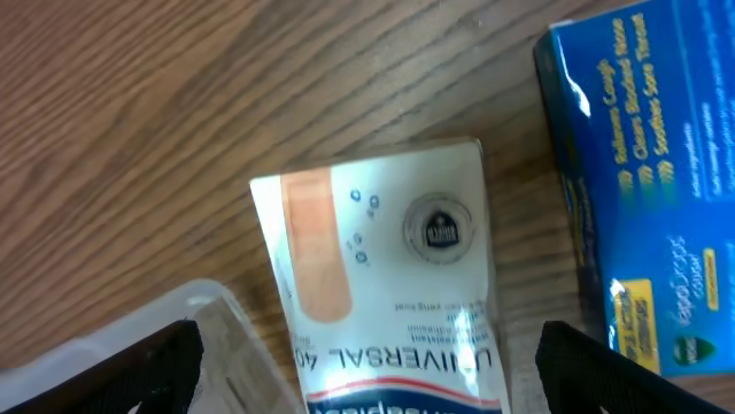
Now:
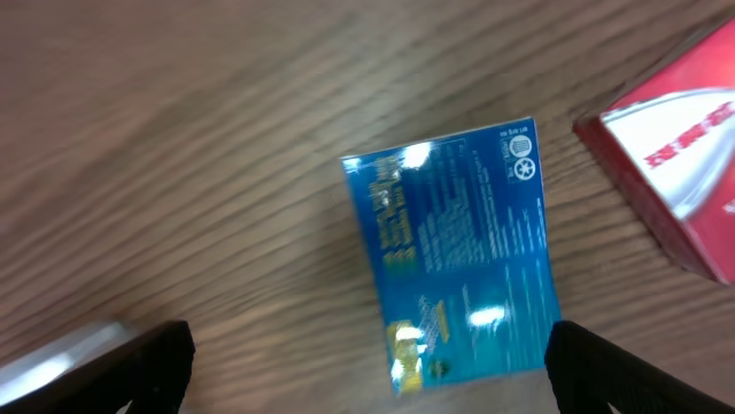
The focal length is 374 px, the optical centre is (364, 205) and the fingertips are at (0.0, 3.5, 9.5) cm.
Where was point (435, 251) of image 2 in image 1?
[712, 165]
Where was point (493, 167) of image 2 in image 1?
out of view
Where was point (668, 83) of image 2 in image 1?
out of view
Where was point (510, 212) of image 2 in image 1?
out of view
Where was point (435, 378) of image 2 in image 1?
[686, 363]
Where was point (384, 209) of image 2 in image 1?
[623, 101]
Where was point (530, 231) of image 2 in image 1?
out of view
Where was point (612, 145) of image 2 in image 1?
out of view
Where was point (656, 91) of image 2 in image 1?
out of view
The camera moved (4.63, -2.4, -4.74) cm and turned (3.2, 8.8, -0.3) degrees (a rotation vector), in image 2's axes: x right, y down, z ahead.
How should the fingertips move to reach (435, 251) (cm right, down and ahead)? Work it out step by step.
In image 1: (712, 165)
Lens distortion: small
With the camera's turn undone = (712, 165) rotated by (-3.2, -8.8, 0.3) degrees = (617, 191)
Shift in x = 617 - 435 = 182 px
Pixels from centre = 617 - 364 = 253 px
Depth = (focal length * move right - pixels from centre * move ahead) / shift = (374 * 4.63 - 253 * (-4.74)) / 182 = (1731.62 - (-1199.22)) / 182 = 2930.84 / 182 = 16.1 cm
Right of the camera = (x - centre x) * depth / focal length = (435 - 364) * 16.1 / 374 = 3.1 cm
Down from the camera = (y - centre y) * depth / focal length = (251 - 205) * 16.1 / 374 = 2.0 cm
From the fingertips = (right, down, depth) - fingertips = (3.1, 2.0, 16.1) - (0.0, 3.5, 9.5) = (3.1, -1.5, 6.6) cm
Would closing now pinch that exact spot? no
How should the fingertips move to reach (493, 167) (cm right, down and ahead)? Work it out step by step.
In image 1: out of view, so can't triangulate
Depth ~ 15.3 cm
Right of the camera = (x - centre x) * depth / focal length = (493 - 364) * 15.3 / 374 = 5.3 cm
Down from the camera = (y - centre y) * depth / focal length = (167 - 205) * 15.3 / 374 = -1.6 cm
From the fingertips = (right, down, depth) - fingertips = (5.3, -1.6, 15.3) - (0.0, 3.5, 9.5) = (5.3, -5.1, 5.8) cm
Would closing now pinch that exact spot? no
